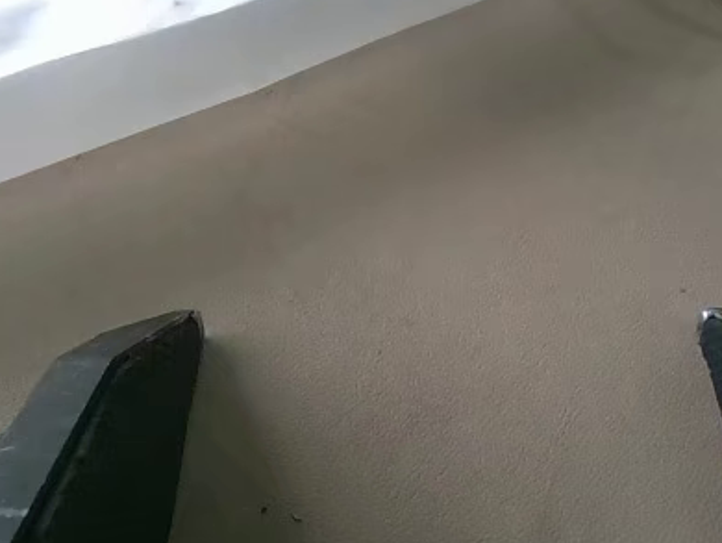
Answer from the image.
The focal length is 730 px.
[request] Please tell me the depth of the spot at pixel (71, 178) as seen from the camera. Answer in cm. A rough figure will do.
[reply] 11
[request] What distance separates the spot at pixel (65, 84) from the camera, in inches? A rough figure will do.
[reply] 4
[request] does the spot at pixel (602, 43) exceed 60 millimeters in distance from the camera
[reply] Yes
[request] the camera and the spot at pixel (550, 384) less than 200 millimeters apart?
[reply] Yes
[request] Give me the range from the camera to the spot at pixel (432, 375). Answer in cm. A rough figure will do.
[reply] 10
